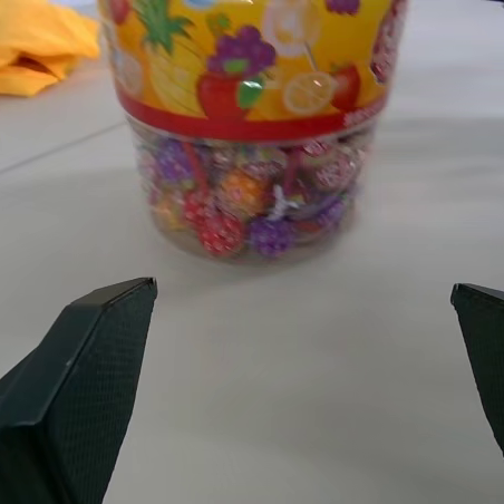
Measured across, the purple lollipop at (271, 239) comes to 2.1 centimeters.
